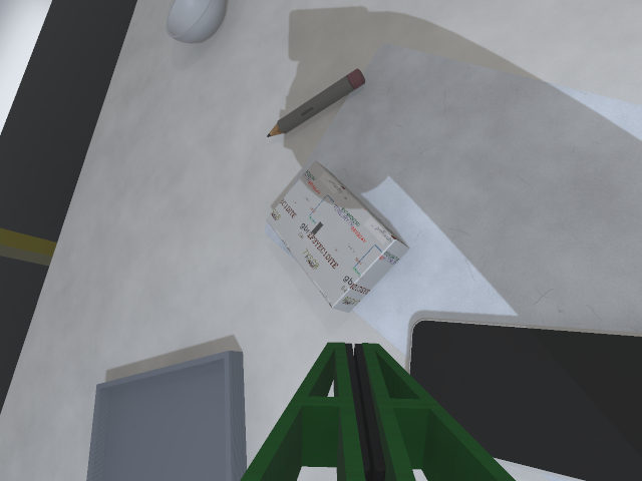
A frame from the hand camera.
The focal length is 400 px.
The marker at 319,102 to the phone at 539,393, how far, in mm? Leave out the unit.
283

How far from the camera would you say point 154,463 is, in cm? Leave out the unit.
37.1

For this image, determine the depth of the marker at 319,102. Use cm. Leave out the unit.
36.8

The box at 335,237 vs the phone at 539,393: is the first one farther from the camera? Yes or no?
Yes.

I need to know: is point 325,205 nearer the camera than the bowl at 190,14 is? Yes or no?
Yes.

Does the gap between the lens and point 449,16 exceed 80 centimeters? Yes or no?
No.

